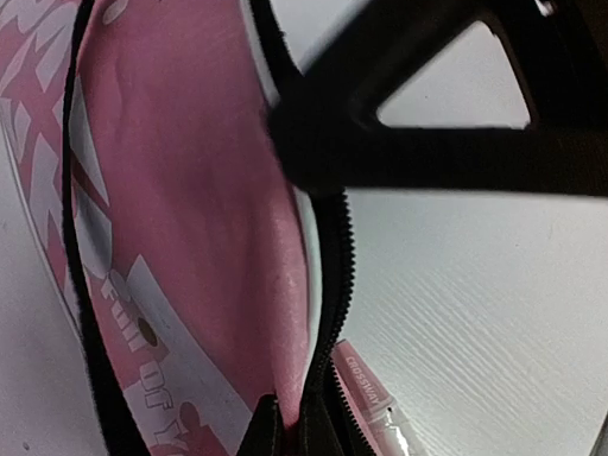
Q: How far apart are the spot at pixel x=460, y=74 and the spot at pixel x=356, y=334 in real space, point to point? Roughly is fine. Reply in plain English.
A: Best guess: 269 mm.
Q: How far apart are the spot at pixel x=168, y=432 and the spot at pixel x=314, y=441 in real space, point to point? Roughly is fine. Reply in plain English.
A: Best guess: 123 mm.
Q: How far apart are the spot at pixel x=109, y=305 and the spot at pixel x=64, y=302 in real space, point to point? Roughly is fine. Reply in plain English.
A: Best guess: 65 mm.
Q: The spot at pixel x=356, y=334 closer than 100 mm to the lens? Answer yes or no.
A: no
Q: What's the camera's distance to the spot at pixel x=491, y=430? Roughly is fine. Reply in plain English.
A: Estimated at 239 mm.
